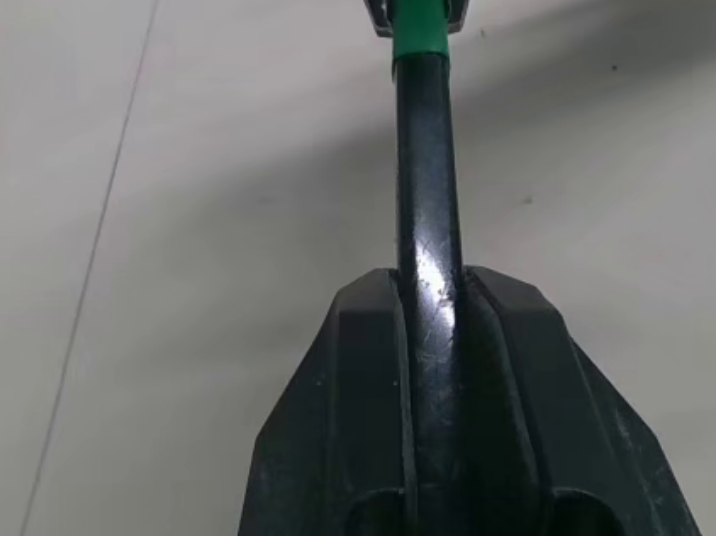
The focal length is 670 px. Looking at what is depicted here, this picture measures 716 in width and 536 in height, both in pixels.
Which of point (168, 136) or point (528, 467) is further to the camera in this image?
point (168, 136)

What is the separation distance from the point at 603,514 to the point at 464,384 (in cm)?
2.6

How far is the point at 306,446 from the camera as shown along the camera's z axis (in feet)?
0.217

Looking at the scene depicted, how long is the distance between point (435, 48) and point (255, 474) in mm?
76

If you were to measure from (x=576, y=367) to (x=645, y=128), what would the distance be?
0.179 m

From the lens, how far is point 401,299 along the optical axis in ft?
0.293

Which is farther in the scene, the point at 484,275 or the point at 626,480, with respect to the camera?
the point at 484,275

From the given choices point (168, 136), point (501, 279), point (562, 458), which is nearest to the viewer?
point (562, 458)

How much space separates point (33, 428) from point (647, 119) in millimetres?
255

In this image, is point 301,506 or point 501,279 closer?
point 301,506

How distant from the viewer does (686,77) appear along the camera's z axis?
8.91 inches

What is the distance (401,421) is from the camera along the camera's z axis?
6.3 cm

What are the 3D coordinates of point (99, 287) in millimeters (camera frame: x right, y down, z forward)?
(-112, 8, 292)

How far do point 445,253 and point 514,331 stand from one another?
0.070 feet

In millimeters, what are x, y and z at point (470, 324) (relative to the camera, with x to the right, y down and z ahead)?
(14, 7, 84)

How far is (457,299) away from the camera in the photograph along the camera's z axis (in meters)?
0.088

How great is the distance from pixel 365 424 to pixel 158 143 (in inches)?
11.71

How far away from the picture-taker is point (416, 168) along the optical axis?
0.326 feet

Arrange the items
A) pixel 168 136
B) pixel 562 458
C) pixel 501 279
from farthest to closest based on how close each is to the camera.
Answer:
1. pixel 168 136
2. pixel 501 279
3. pixel 562 458

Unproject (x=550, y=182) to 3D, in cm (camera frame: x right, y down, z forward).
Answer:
(6.5, -2.9, 22.4)

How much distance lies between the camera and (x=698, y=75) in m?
0.225

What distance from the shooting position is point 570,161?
225mm

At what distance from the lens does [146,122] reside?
1.137 ft
